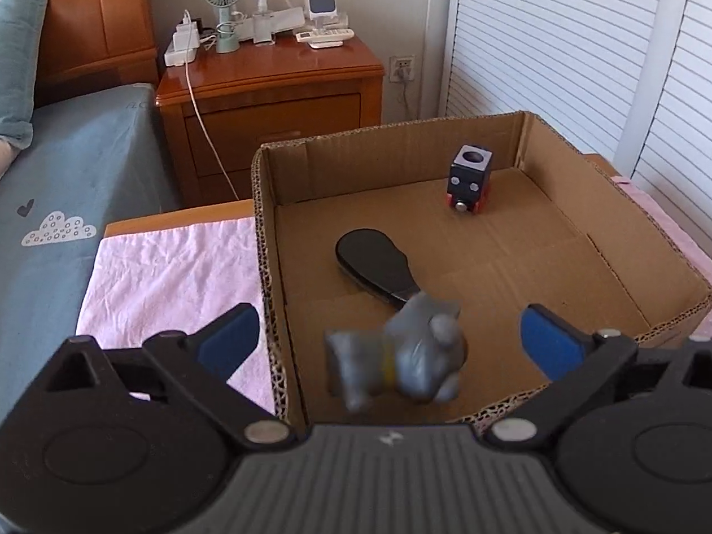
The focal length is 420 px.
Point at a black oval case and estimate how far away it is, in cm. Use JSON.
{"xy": [376, 270], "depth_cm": 27.6}
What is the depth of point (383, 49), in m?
1.244
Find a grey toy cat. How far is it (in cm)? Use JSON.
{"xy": [398, 360], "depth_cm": 19.9}
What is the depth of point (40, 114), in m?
0.699
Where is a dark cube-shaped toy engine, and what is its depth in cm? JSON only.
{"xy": [469, 182], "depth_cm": 32.4}
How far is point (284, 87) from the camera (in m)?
0.796
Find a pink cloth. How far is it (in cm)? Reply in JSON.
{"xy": [170, 270], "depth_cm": 30.1}
